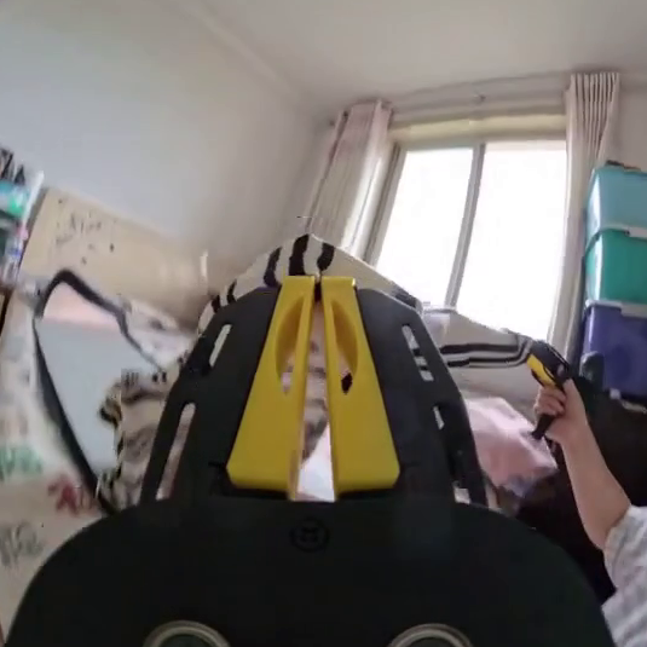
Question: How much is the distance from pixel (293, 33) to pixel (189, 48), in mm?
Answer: Around 847mm, point to point.

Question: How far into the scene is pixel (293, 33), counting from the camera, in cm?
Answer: I'd estimate 202.0cm.

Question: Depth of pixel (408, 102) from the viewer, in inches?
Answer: About 100.5in from the camera.

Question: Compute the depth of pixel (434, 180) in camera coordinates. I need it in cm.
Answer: It's roughly 256.6cm from the lens.

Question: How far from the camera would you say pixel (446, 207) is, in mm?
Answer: The camera is 2456mm from pixel (446, 207).

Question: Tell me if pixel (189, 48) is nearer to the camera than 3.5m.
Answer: yes

